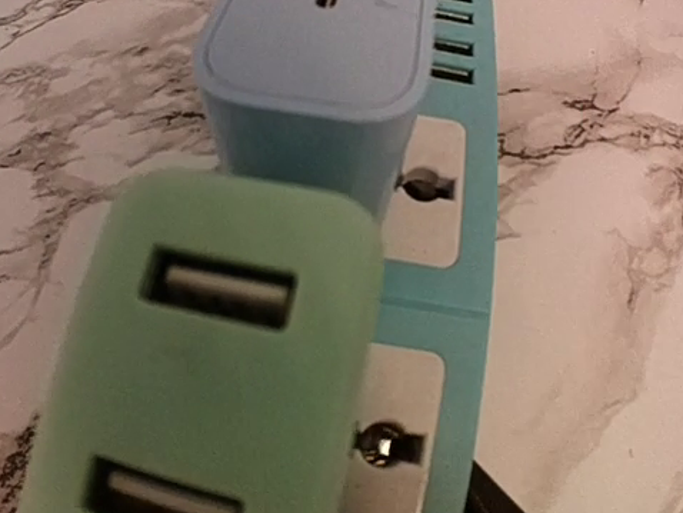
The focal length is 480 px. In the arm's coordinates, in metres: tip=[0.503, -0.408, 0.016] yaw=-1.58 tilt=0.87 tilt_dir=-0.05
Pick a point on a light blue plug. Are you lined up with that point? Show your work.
Light blue plug: pixel (313, 49)
Spot straight below the gripper: (316, 480)
Gap right in the image ≈ -0.001 m
Gap up in the image ≈ 0.048 m
Image right, in the arm's axes = (cos(yaw), sin(yaw)) = (cos(-1.58), sin(-1.58)) = (-0.009, -1.000)
Image up, in the arm's axes = (-sin(yaw), cos(yaw)) = (1.000, -0.009)
Move = gap right × image right + gap up × image up = -0.001 × (-0.009, -1.000) + 0.048 × (1.000, -0.009) = (0.048, 0.001) m
Target = tip + move = (0.503, -0.408) + (0.048, 0.001) = (0.551, -0.407) m
Length of the move = √(0.048² + 0.001²) = 0.048 m
Lined up (within 0.02 m)? 0.048 ≥ 0.02, so no
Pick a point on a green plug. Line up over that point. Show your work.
Green plug: pixel (196, 433)
Spot straight below the gripper: (316, 480)
Gap right in the image ≈ -0.011 m
Gap up in the image ≈ 0.009 m
Image right, in the arm's axes = (cos(yaw), sin(yaw)) = (cos(-1.58), sin(-1.58)) = (-0.009, -1.000)
Image up, in the arm's axes = (-sin(yaw), cos(yaw)) = (1.000, -0.009)
Move = gap right × image right + gap up × image up = -0.011 × (-0.009, -1.000) + 0.009 × (1.000, -0.009) = (0.009, 0.011) m
Target = tip + move = (0.503, -0.408) + (0.009, 0.011) = (0.512, -0.397) m
Length of the move = √(0.009² + 0.011²) = 0.014 m
Lined up before moving (within 0.02 m)? 0.014 < 0.02, so yes
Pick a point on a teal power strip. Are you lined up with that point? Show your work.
Teal power strip: pixel (435, 312)
Spot straight below the gripper: (316, 480)
Gap right in the image ≈ 0.020 m
Gap up in the image ≈ 0.029 m
Image right, in the arm's axes = (cos(yaw), sin(yaw)) = (cos(-1.58), sin(-1.58)) = (-0.009, -1.000)
Image up, in the arm's axes = (-sin(yaw), cos(yaw)) = (1.000, -0.009)
Move = gap right × image right + gap up × image up = 0.020 × (-0.009, -1.000) + 0.029 × (1.000, -0.009) = (0.029, -0.020) m
Target = tip + move = (0.503, -0.408) + (0.029, -0.020) = (0.532, -0.428) m
Length of the move = √(0.029² + (-0.020)²) = 0.035 m
Lined up (within 0.02 m)? 0.035 ≥ 0.02, so no
